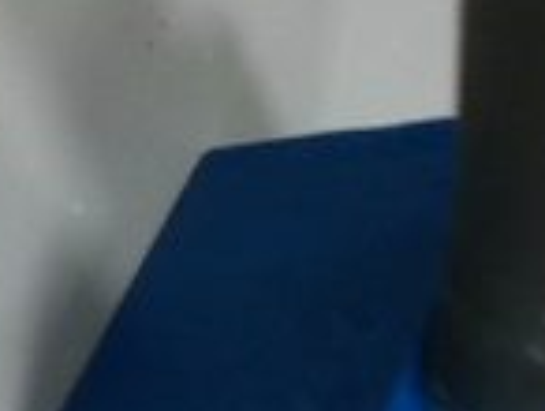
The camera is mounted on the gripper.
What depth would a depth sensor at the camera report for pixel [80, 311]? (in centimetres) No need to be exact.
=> 12 centimeters
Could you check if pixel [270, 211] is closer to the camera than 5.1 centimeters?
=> no
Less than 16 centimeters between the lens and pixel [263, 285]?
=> yes
